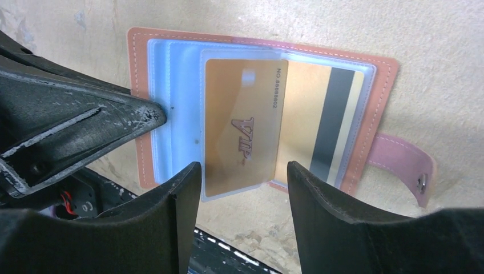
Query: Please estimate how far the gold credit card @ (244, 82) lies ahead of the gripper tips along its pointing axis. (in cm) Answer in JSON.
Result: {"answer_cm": 3.3}
